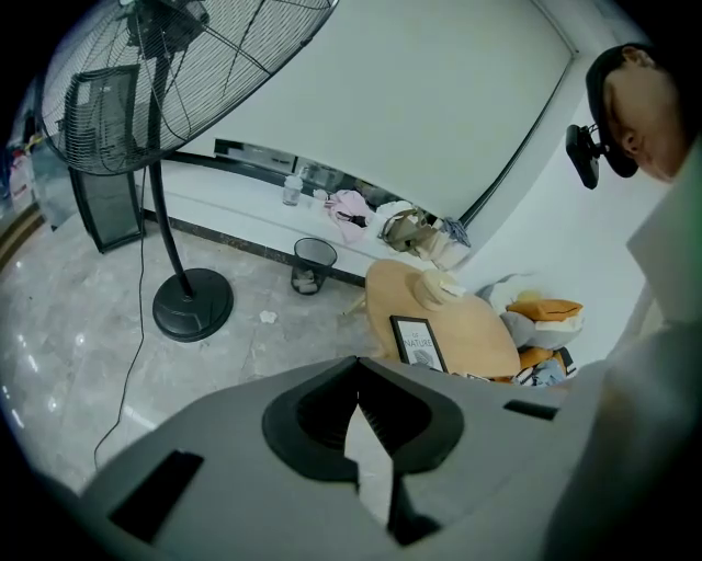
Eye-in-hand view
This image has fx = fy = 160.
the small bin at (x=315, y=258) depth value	95 centimetres
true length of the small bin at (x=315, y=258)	32 centimetres
